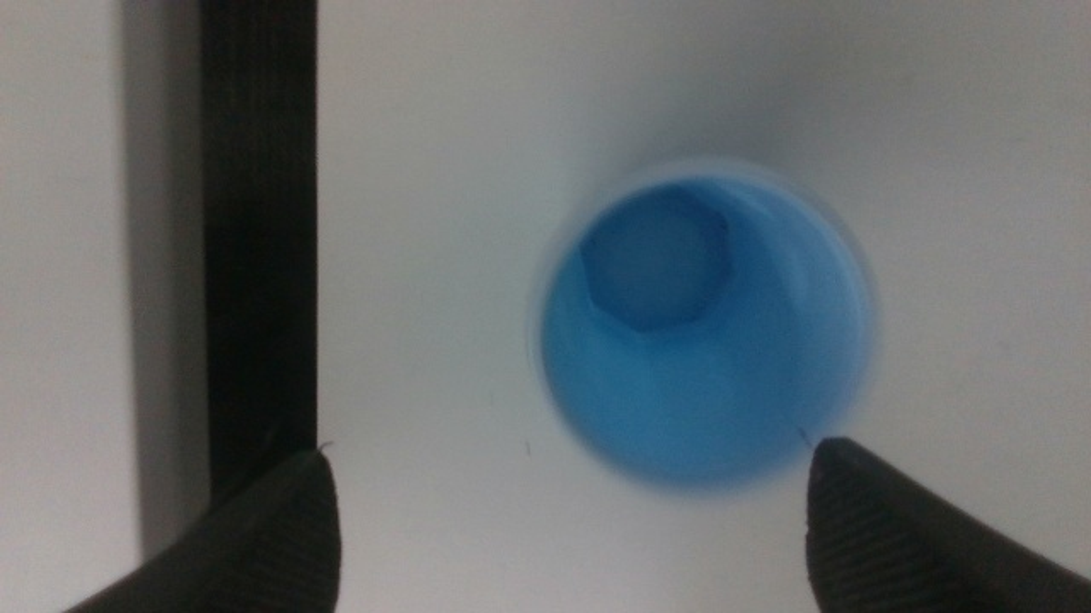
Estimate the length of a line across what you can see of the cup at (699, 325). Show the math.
Physical size ≈ 8.5 cm
Edge pixels: (593, 220), (805, 431)
Apparent size = √((805 − 593)² + (431 − 220)²) = 299 px
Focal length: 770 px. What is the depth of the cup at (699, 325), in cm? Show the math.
Distance = focal length × physical size / apparent size = 770 × 8.5 / 299 = 21.9 cm
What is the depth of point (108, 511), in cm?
25.0
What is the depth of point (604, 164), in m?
0.225
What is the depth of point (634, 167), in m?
0.225
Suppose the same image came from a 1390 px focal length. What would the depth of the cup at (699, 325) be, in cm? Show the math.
Distance = focal length × physical size / apparent size = 1390 × 8.5 / 299 = 39.5 cm
